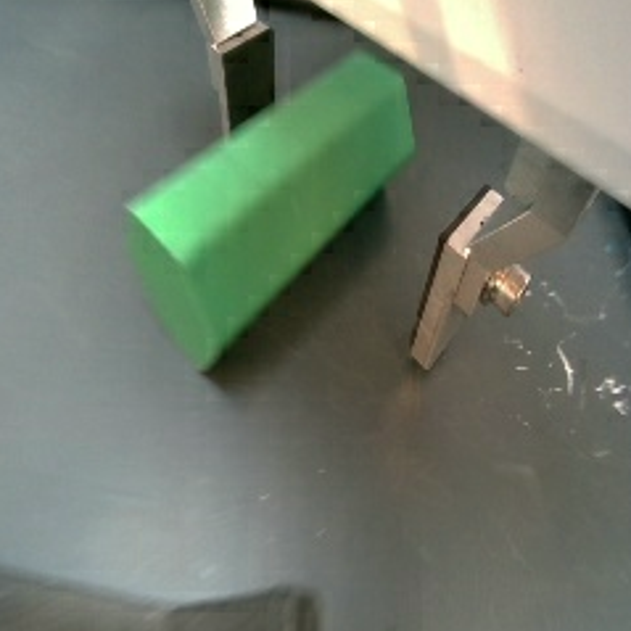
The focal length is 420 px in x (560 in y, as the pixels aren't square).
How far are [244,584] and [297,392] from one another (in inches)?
1.69

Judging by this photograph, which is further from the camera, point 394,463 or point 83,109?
point 83,109

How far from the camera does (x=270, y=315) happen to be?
139 mm

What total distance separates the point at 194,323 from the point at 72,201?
86 millimetres

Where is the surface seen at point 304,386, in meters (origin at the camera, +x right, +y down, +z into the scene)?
(-0.003, 0.016, 0.126)

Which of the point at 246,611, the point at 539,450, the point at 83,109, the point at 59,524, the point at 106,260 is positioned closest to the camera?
the point at 246,611

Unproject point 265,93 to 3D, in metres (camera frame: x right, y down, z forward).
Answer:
(-0.019, -0.062, 0.154)

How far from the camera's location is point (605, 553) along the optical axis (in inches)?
4.31

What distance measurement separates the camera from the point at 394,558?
0.104 meters

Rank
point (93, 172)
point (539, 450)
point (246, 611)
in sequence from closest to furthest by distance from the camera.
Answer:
point (246, 611) < point (539, 450) < point (93, 172)

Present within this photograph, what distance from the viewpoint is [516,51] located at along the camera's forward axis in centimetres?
6.4

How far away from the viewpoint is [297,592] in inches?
3.86

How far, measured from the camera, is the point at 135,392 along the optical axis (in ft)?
0.394

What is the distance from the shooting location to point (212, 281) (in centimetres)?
10.4

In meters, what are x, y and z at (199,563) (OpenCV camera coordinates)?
(-0.028, 0.045, 0.099)

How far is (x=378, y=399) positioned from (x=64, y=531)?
0.290 feet

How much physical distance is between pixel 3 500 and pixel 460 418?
0.126 m

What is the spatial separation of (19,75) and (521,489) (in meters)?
0.252

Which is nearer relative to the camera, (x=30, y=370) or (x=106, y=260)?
(x=30, y=370)

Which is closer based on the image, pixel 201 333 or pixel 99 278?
pixel 201 333

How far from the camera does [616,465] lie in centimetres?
12.2

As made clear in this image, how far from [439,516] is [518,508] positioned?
2.3 cm

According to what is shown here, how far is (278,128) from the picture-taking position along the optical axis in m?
0.128
